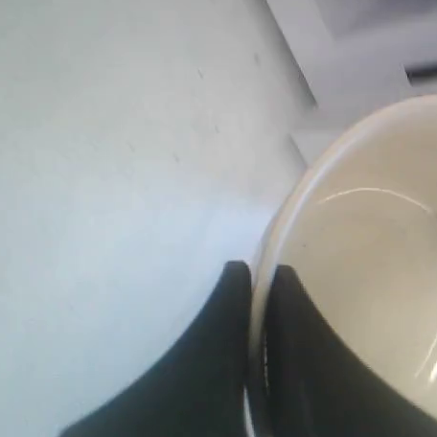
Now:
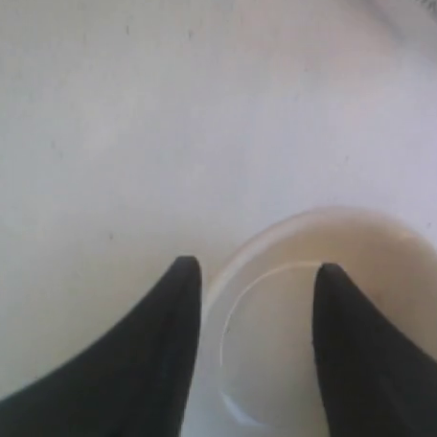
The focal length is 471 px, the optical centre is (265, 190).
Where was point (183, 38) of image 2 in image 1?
[176, 138]
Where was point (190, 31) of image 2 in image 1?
[182, 133]
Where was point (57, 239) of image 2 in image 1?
[27, 296]
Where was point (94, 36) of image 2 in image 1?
[106, 121]
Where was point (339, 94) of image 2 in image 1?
[276, 205]
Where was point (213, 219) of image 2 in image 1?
[163, 294]
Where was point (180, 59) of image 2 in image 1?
[169, 155]
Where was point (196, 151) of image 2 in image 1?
[164, 234]
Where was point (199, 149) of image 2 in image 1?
[166, 232]
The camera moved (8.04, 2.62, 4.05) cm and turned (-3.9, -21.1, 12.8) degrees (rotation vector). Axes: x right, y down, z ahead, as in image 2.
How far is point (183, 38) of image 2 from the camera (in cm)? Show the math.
In image 1: (176, 138)
Lens distortion: small
Corrected for the turn = (176, 138) rotated by (3.9, 21.1, -12.8) degrees = (337, 107)
Parallax in x = 337 - 183 = 154 px
Pixels from centre = 337 - 265 = 72 px
Depth = (focal length * move right - pixels from centre * move ahead) / parallax = (471 * 8.04 - 72 * 4.05) / 154 = (3786.84 - 291.6) / 154 = 3495.24 / 154 = 22.7 cm
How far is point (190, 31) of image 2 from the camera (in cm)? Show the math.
In image 1: (182, 133)
Lens distortion: small
Corrected for the turn = (182, 133) rotated by (3.9, 21.1, -12.8) degrees = (342, 101)
Parallax in x = 342 - 190 = 152 px
Pixels from centre = 342 - 265 = 77 px
Depth = (focal length * move right - pixels from centre * move ahead) / parallax = (471 * 8.04 - 77 * 4.05) / 152 = (3786.84 - 311.85) / 152 = 3474.99 / 152 = 22.9 cm
